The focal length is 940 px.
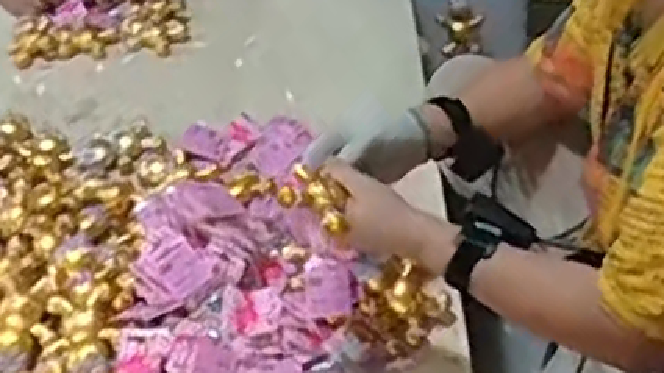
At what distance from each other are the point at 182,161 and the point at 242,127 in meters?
0.100

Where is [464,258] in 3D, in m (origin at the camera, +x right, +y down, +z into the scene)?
(0.117, 0.063, 0.830)

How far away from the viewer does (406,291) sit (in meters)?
0.989

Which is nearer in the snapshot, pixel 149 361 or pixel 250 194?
pixel 149 361

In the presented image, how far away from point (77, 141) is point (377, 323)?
0.530 metres

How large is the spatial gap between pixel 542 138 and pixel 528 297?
0.335 meters

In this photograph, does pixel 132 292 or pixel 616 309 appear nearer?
pixel 616 309

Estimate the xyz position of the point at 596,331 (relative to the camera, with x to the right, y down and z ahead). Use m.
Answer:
(0.219, 0.121, 0.776)

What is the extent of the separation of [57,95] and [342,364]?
2.241 feet

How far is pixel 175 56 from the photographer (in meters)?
1.442

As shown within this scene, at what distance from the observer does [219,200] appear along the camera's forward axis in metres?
1.058

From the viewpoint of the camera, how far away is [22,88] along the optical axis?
56.00 inches

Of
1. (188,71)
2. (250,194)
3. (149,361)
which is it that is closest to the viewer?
(149,361)

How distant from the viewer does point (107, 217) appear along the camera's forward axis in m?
1.164

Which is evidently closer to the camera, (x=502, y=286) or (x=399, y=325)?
(x=502, y=286)

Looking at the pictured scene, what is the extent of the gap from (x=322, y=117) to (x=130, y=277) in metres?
0.399

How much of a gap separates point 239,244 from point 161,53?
0.535 metres

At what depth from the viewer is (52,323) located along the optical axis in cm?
100.4

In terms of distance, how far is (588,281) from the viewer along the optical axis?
782 millimetres

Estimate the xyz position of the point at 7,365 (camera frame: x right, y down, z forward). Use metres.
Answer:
(-0.323, 0.179, 0.980)

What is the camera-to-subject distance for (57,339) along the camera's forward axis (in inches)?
39.06

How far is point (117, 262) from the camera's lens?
106.0 cm

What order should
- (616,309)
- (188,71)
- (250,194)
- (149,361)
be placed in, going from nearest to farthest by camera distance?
(616,309)
(149,361)
(250,194)
(188,71)
